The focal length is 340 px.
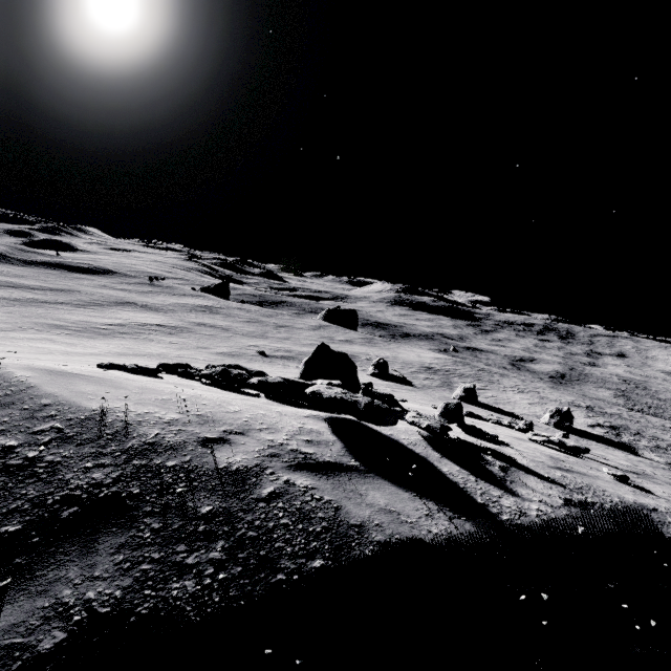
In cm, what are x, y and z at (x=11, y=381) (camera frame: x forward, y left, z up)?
(429, 415, -58)

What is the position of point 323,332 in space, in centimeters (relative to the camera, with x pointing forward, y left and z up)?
(7819, 281, 61)

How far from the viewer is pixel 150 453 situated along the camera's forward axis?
353 centimetres

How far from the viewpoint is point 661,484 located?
33.3 ft

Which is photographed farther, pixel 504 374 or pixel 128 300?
pixel 128 300

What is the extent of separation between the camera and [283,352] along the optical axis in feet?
164

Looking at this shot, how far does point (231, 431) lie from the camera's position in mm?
4398

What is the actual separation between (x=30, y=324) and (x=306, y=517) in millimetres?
49852

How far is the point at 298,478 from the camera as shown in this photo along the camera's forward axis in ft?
11.8

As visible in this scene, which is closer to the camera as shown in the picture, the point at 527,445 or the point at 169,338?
the point at 527,445

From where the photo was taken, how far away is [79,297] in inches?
2591

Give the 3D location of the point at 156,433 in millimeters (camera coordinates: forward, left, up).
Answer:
(3828, 2040, -1119)

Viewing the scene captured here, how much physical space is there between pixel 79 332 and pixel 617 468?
4812 cm

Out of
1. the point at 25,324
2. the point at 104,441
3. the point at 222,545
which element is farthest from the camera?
the point at 25,324

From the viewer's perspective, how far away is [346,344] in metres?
67.4

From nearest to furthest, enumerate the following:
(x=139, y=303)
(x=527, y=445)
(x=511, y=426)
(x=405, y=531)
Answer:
(x=405, y=531)
(x=527, y=445)
(x=511, y=426)
(x=139, y=303)

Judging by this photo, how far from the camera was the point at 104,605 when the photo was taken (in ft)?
7.23

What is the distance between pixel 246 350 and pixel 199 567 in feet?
149

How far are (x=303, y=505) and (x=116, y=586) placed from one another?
4.95 feet

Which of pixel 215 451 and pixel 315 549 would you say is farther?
pixel 215 451

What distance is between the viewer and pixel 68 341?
33.6 meters

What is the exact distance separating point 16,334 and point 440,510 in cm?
4302

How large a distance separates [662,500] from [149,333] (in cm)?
5038
